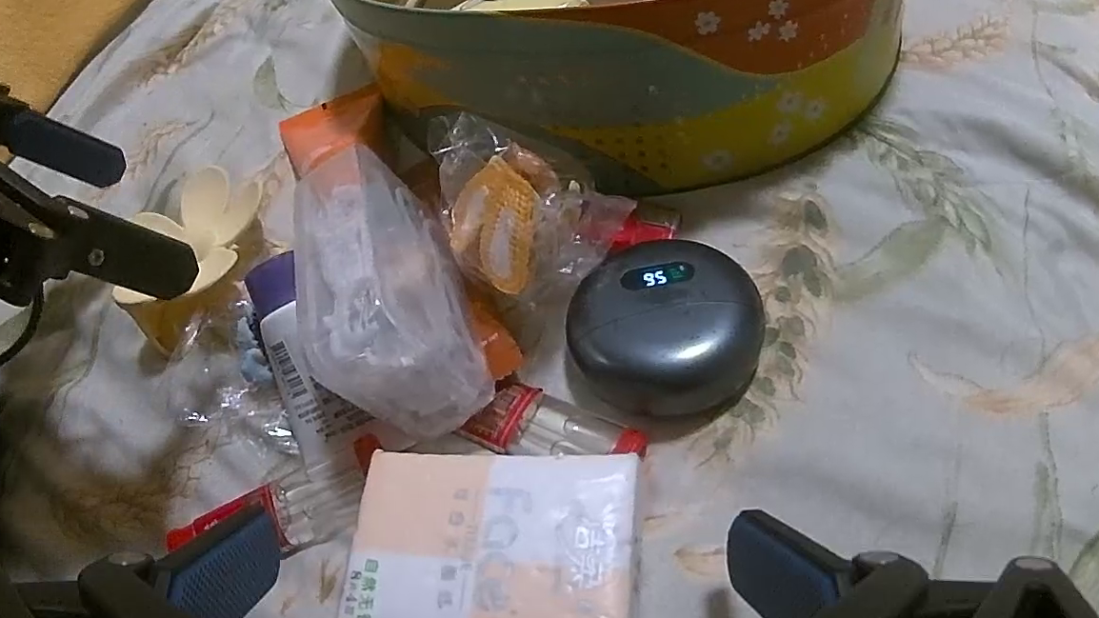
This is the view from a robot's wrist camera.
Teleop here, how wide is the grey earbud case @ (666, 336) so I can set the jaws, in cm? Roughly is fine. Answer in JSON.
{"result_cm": 6}
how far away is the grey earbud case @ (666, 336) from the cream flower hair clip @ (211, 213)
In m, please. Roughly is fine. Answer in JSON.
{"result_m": 0.18}
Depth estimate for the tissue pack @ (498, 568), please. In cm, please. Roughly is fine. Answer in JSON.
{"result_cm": 16}
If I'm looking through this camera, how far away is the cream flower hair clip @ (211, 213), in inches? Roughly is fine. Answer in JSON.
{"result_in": 10}
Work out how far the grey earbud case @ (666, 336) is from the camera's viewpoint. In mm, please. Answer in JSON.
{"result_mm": 196}
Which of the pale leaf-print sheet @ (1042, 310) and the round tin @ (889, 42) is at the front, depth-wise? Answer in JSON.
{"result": "pale leaf-print sheet"}
